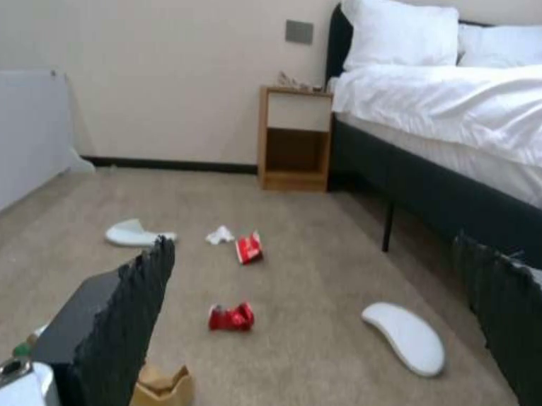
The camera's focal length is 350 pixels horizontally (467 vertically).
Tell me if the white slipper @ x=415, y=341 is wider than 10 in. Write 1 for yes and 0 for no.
0
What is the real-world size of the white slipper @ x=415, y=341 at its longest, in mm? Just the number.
234
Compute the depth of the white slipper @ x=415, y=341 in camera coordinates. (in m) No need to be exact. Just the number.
0.89
